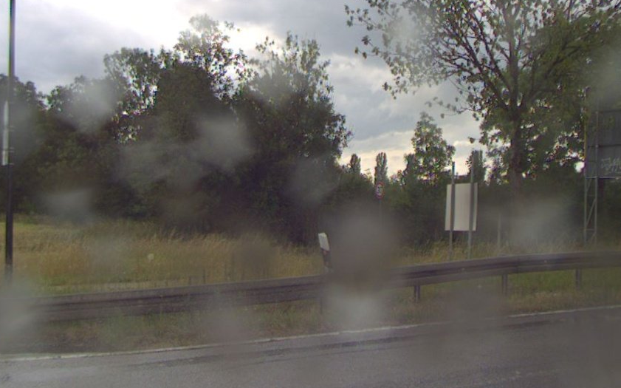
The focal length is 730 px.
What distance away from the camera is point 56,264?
54.7ft

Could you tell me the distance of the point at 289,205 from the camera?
1403 inches

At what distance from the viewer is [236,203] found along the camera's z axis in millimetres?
34688

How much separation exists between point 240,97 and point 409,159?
10194 mm

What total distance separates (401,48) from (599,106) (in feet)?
23.1

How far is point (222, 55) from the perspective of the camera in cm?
3729

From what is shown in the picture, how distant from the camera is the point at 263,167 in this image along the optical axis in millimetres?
35659

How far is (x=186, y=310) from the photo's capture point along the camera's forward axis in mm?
9088

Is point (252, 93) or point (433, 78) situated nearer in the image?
point (433, 78)

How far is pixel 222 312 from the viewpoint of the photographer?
9.07 meters

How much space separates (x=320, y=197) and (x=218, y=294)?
94.2ft

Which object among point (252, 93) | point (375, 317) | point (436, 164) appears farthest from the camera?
point (436, 164)

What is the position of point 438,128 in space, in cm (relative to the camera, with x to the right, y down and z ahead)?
(693, -343, 4049)

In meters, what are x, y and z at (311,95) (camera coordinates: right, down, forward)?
(-0.04, -4.90, 37.72)

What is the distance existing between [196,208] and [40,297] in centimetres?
2497

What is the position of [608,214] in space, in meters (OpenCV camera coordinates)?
(16.67, 1.13, 42.48)

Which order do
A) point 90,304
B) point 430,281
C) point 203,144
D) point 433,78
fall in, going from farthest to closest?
point 203,144 > point 433,78 > point 430,281 > point 90,304

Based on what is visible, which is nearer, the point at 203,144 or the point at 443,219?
the point at 443,219

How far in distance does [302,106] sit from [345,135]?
9.86ft

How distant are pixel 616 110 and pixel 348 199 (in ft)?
55.4

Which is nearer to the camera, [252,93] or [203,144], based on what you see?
[203,144]

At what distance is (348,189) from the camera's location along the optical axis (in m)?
38.2

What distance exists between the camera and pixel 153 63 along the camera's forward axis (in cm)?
4515
